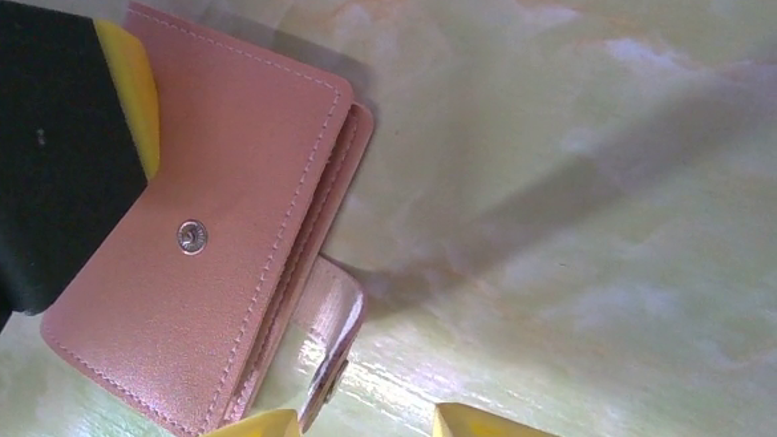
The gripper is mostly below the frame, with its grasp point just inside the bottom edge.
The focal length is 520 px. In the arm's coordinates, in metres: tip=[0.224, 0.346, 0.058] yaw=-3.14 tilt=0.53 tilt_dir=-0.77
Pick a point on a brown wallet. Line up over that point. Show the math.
Brown wallet: at (175, 314)
Going straight down, the gripper lands at: (431, 355)
Offset right in the image ≈ -0.073 m
Offset up in the image ≈ 0.009 m
Image right, in the arm's axes = (cos(yaw), sin(yaw)) = (cos(-3.14), sin(-3.14)) = (-1.000, -0.002)
Image up, in the arm's axes = (-sin(yaw), cos(yaw)) = (0.002, -1.000)
Move = offset right × image right + offset up × image up = -0.073 × (-1.000, -0.002) + 0.009 × (0.002, -1.000) = (0.073, -0.009) m
Goal = tip + move = (0.224, 0.346) + (0.073, -0.009) = (0.297, 0.337) m
Length of the move = √(0.073² + (-0.009)²) = 0.074 m
Lined up before the move (within 0.02 m)? 0.074 ≥ 0.02, so no
